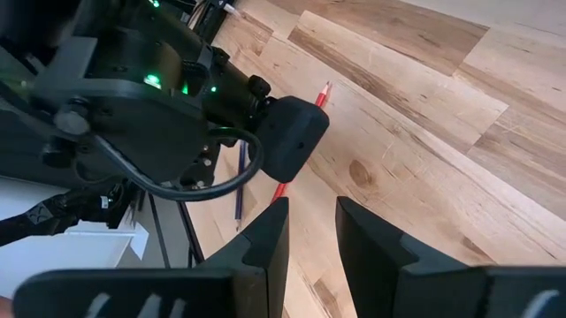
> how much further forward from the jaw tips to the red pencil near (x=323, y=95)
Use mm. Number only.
233
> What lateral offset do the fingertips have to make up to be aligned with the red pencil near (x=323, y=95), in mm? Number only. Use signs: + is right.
+28
